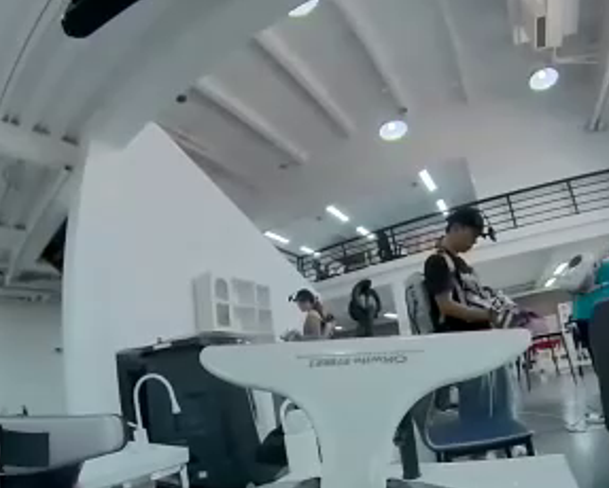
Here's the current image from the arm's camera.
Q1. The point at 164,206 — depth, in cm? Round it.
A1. Looks like 340 centimetres.

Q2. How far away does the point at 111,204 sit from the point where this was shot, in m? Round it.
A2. That's 2.03 metres.

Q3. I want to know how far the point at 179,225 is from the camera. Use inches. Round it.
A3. I'd say 137 inches.

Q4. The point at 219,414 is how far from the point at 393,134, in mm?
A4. Best guess: 5393 millimetres.

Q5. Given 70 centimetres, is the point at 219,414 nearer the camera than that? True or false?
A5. false

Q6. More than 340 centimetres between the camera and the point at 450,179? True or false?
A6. true

